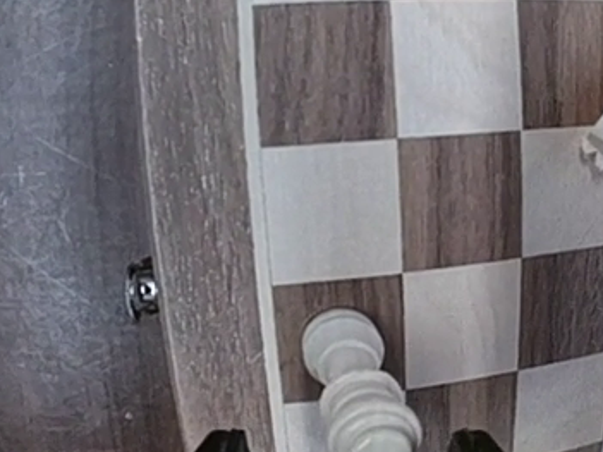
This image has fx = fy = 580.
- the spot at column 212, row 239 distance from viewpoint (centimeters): 12.6
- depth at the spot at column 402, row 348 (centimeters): 13.5
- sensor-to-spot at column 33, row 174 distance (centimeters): 14.4
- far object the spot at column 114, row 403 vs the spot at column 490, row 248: spot at column 114, row 403
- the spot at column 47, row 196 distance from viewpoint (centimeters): 14.5
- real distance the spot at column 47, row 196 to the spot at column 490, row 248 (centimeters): 11.3
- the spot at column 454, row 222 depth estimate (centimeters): 12.9
